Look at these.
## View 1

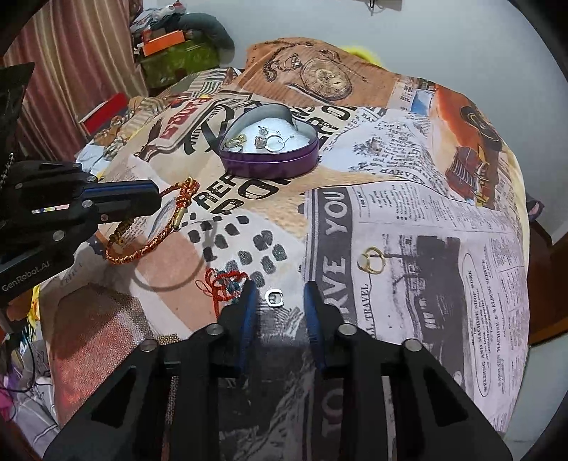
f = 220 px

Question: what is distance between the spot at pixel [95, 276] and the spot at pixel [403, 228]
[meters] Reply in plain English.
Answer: approx 0.234 metres

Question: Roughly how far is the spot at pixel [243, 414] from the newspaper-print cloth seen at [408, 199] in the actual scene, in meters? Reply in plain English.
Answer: It's about 0.187 metres.

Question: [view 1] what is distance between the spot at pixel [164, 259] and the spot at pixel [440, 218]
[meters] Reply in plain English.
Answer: They're about 0.223 metres apart.

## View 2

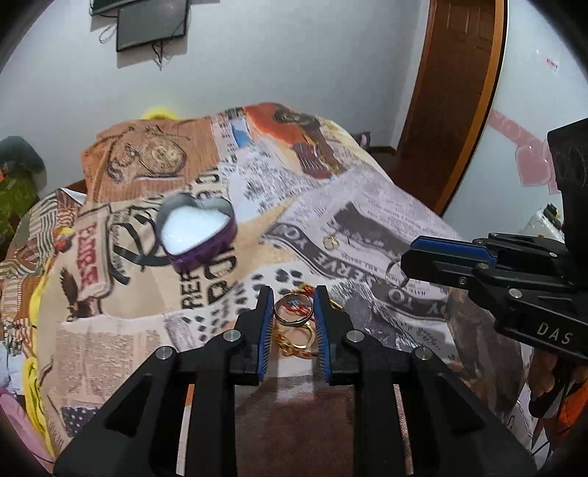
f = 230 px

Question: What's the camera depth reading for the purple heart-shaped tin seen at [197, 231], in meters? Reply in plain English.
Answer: The depth is 0.244 metres.

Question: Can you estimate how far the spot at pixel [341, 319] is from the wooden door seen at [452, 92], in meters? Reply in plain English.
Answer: About 2.068 metres.

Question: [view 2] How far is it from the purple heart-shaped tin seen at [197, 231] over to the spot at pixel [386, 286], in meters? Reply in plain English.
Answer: They're about 0.211 metres apart.

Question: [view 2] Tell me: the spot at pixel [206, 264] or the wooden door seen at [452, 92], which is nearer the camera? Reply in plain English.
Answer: The spot at pixel [206, 264] is closest.

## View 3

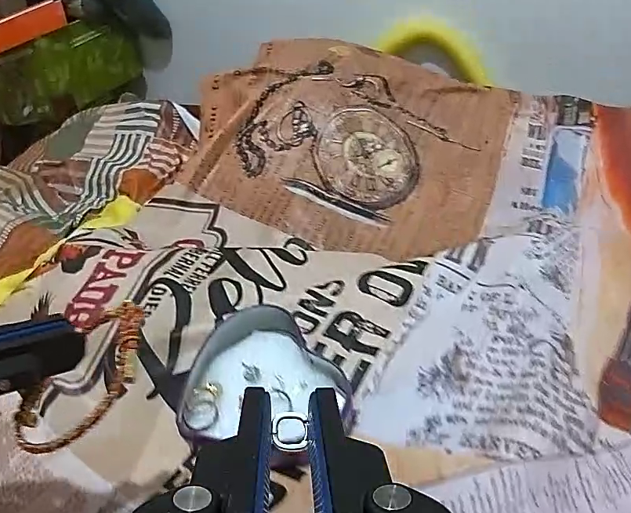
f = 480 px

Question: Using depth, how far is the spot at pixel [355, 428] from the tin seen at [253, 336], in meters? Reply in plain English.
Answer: They're about 0.089 metres apart.

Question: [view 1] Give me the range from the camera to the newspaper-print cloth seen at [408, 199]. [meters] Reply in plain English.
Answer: Maybe 0.156 metres.

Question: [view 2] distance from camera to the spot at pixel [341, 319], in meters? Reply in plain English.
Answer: That's 0.091 metres.

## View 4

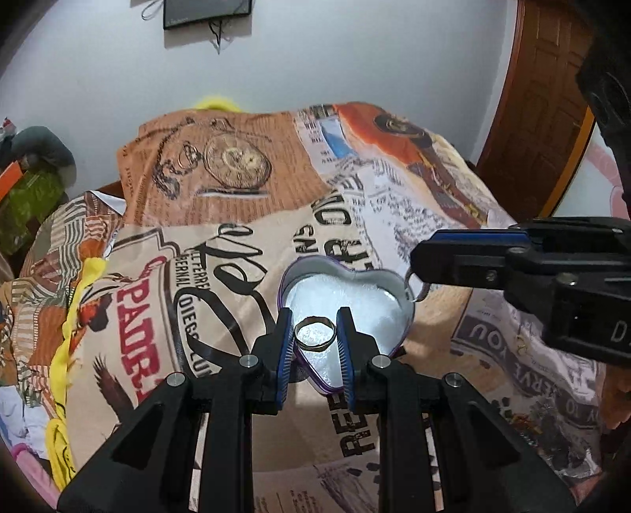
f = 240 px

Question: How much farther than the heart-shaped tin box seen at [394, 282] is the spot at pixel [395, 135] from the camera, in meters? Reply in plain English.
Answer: Close to 0.331 metres.

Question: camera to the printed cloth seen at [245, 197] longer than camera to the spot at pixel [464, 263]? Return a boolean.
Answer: True

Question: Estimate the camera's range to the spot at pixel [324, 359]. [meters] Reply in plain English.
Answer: About 0.148 metres from the camera.

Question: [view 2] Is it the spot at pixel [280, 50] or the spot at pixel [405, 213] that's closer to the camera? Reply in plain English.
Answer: That would be the spot at pixel [405, 213].

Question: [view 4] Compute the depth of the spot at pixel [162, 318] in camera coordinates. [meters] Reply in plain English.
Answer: 0.159 metres.

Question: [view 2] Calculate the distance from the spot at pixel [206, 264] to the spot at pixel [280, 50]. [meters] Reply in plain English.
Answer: About 1.432 metres apart.

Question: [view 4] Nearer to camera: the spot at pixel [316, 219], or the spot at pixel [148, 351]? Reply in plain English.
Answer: The nearer one is the spot at pixel [148, 351].

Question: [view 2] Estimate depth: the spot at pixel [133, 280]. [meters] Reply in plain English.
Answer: Its depth is about 0.212 metres.

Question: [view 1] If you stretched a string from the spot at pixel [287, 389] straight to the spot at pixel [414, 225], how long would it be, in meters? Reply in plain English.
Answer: approx 0.145 metres

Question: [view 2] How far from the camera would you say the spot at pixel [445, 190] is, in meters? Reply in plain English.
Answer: 1.082 metres.

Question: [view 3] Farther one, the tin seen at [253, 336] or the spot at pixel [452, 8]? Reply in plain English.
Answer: It would be the spot at pixel [452, 8].

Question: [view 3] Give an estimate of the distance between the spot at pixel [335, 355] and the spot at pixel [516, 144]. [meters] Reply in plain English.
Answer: The distance is about 0.458 metres.

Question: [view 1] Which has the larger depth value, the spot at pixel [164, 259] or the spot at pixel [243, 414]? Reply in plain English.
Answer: The spot at pixel [164, 259] lies farther out.

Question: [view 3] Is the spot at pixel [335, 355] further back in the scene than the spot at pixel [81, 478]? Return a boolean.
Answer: True

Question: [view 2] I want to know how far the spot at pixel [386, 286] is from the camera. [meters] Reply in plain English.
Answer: 0.196 metres or so.

